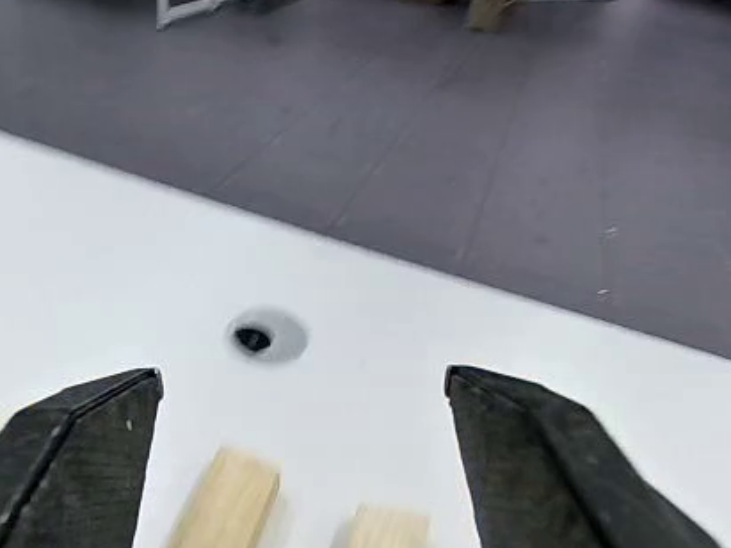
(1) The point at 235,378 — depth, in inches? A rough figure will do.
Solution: 13 inches
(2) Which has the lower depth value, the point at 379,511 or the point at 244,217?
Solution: the point at 379,511
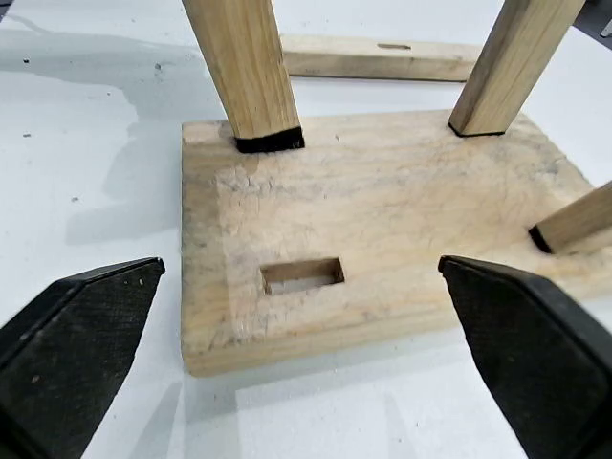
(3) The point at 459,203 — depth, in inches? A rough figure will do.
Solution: 6 inches
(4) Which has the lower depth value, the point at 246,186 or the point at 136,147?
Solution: the point at 246,186
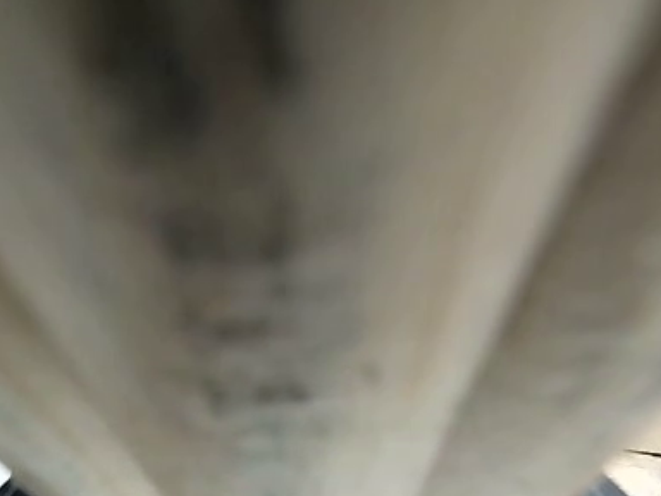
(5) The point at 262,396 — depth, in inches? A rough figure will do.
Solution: 2 inches
